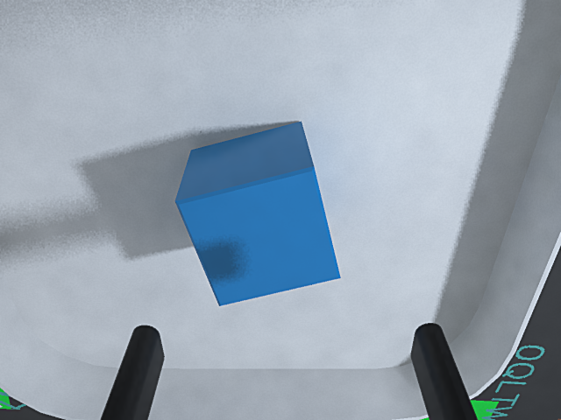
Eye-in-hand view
Is distance camera to the block at pixel <257, 215> smaller than 30 cm? Format: JSON
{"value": true}
Could you estimate how far the tray at pixel <392, 168> is from the camera? Give it in cm. Format: JSON
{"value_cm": 22.0}
In this photo, does the surface at <114, 94> lie less than 42 cm from the point the shot was taken from? Format: JSON
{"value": true}
What's the range from the camera to the surface at <108, 127>? Give it in cm. Format: JSON
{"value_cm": 20.3}
Please verify whether the lens is less than 29 cm from the surface at <389, 127>. Format: JSON
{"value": true}
How far are the tray at pixel <392, 168> and the block at pixel <257, 215> from each other? Give it in cm. Format: JSON
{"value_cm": 8.3}
